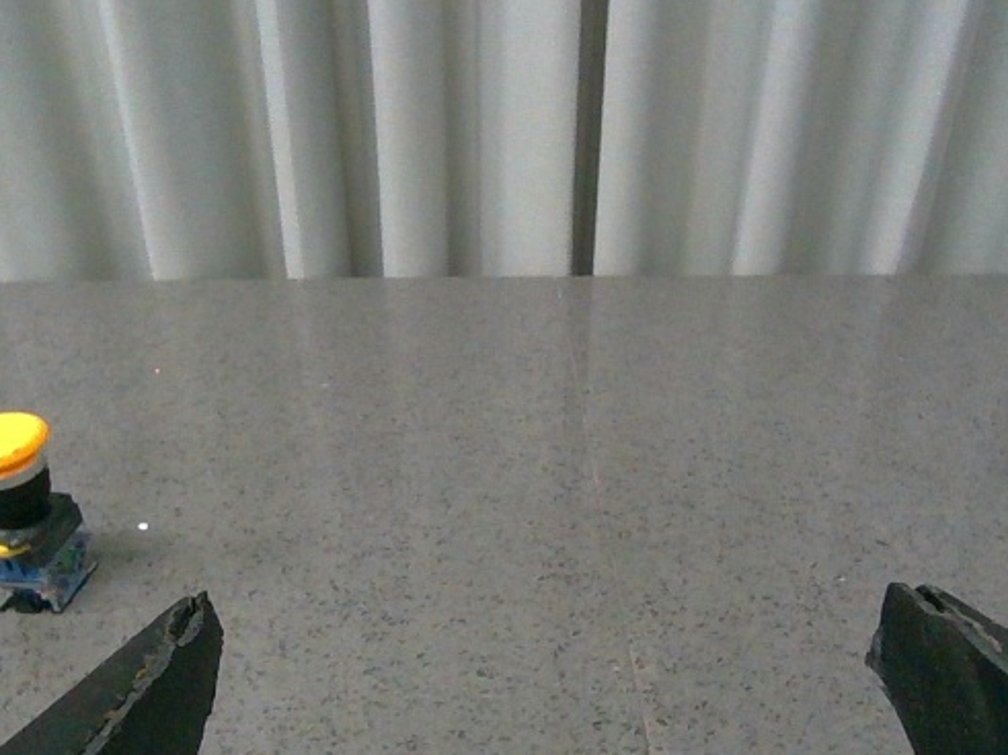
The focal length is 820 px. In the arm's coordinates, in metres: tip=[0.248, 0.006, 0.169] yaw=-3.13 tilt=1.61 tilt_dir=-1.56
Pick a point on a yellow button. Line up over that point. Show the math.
Yellow button: pixel (9, 511)
Where the gripper would land: below the picture
Error right in the picture: about -0.187 m
Error up in the picture: about 0.187 m
Picture right, in the arm's axes = (cos(yaw), sin(yaw)) = (cos(-3.13), sin(-3.13)) = (-1.000, -0.012)
Picture up, in the arm's axes = (-sin(yaw), cos(yaw)) = (0.012, -1.000)
Move = error right * picture right + error up * picture up = -0.187 * (-1.000, -0.012) + 0.187 * (0.012, -1.000) = (0.189, -0.185) m
New position = tip + move = (0.248, 0.006) + (0.189, -0.185) = (0.437, -0.179) m
Length of the move = sqrt(0.189^2 + (-0.185)^2) = 0.264 m
Lined up before moving (within 0.02 m)? 0.264 >= 0.02, so no
